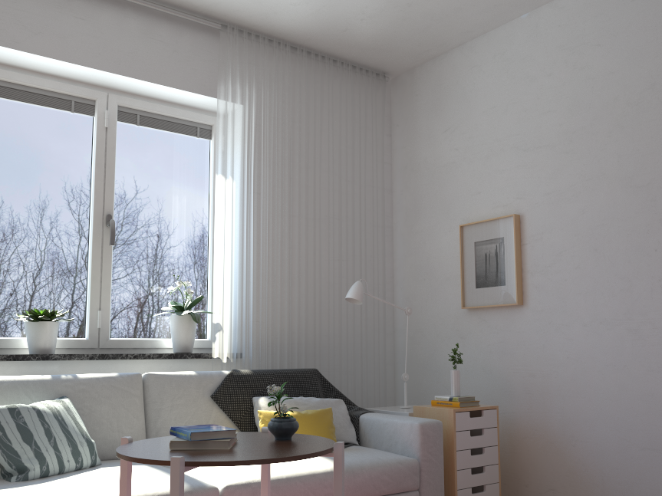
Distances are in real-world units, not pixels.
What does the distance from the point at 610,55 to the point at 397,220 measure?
1784 millimetres

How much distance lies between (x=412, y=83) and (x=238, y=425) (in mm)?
2668

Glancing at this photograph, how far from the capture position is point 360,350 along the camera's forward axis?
441cm

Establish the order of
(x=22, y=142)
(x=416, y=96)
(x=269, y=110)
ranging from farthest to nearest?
(x=416, y=96) → (x=269, y=110) → (x=22, y=142)

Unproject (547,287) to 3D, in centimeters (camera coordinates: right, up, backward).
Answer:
(119, -22, -372)

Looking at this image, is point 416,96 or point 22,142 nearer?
point 22,142

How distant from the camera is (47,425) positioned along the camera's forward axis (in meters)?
2.72

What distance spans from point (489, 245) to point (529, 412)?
99cm

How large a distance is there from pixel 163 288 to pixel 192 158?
84cm

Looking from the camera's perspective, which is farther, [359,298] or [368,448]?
[359,298]

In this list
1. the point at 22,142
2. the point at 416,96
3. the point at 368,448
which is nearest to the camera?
the point at 368,448

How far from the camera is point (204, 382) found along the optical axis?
3459mm

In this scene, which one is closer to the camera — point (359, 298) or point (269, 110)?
point (359, 298)

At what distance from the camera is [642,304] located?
10.7ft

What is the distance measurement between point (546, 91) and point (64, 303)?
291 centimetres

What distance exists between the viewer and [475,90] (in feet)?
14.1

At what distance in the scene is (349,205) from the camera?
453 cm

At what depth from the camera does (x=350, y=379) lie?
4354 mm

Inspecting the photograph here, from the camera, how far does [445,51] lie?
4.53 m

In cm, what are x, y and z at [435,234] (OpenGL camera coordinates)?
(69, 9, -447)

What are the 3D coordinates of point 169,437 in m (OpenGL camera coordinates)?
(-0.50, -0.59, -2.13)

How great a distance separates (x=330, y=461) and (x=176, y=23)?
104 inches

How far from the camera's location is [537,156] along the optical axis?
152 inches
